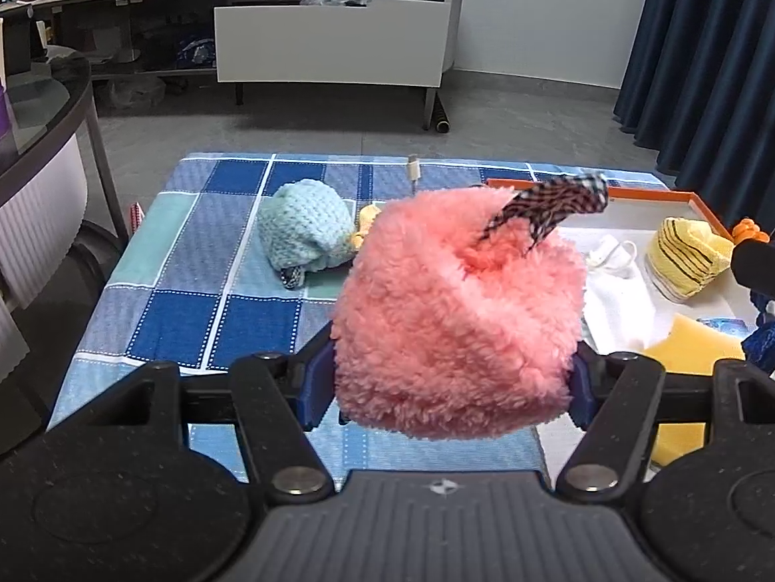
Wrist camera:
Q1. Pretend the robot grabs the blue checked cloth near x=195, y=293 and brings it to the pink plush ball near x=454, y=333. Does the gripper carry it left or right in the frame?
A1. Right.

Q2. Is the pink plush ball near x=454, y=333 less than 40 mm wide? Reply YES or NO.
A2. NO.

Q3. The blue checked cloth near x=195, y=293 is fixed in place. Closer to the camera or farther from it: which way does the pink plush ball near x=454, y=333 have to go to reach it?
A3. Farther.

